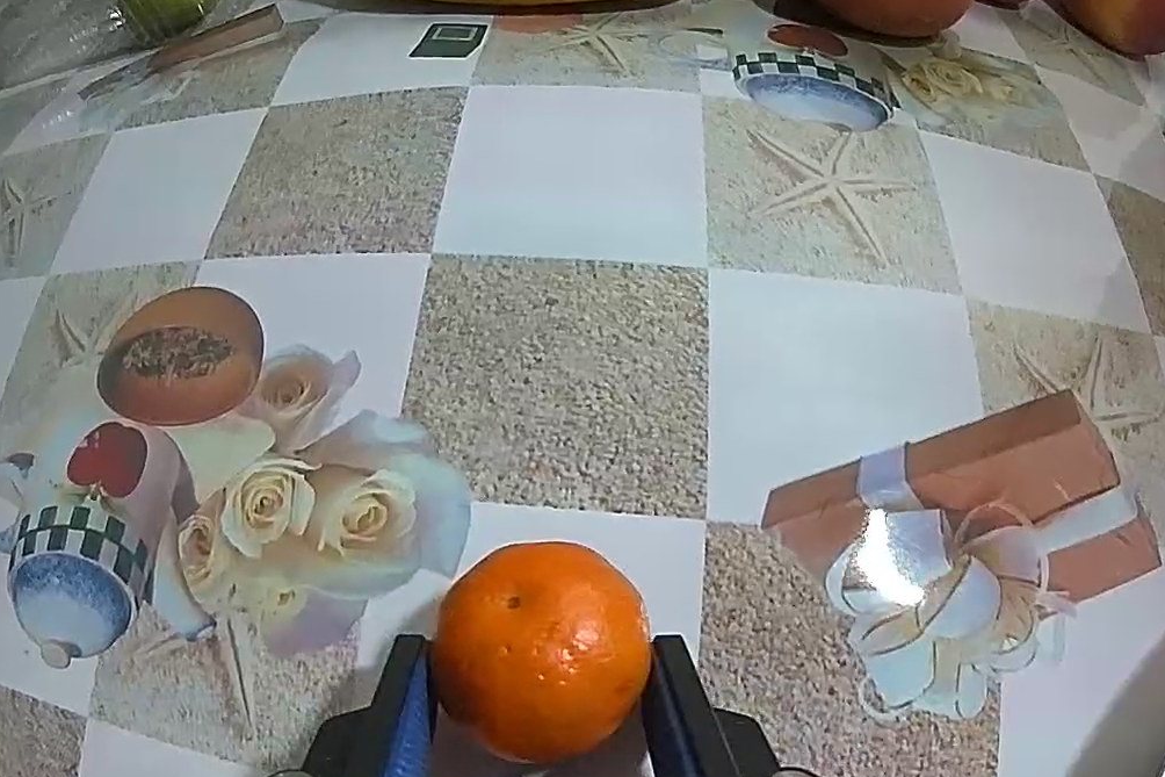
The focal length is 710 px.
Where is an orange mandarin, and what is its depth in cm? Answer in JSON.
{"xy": [542, 640], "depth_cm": 10.3}
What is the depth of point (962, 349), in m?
0.146
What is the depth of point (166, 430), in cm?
15.9
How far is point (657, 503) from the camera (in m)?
0.141
